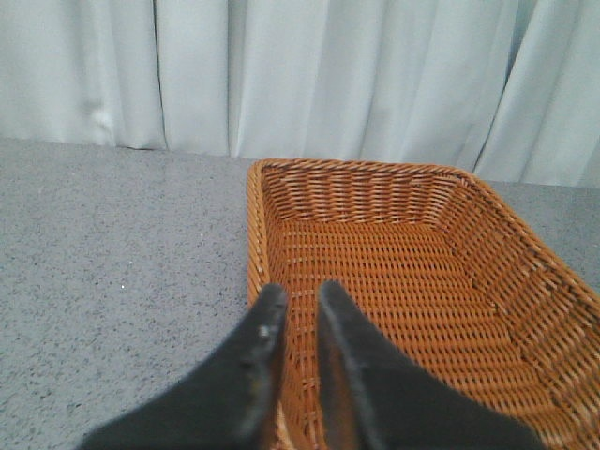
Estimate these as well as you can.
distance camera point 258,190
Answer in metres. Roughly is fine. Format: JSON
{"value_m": 0.40}
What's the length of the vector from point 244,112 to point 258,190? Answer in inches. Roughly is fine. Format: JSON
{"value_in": 8}
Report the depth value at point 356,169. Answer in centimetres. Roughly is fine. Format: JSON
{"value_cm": 47}
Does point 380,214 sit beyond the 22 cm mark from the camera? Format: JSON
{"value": true}
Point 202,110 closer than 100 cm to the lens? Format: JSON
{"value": true}
